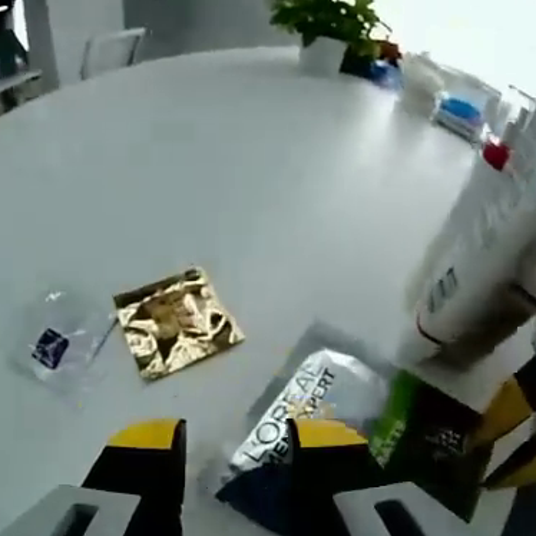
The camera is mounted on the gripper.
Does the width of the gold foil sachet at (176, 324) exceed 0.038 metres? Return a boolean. true
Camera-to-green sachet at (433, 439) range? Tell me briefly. Close to 0.127 metres.
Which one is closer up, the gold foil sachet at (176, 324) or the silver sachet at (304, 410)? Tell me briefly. The silver sachet, by the look of it.
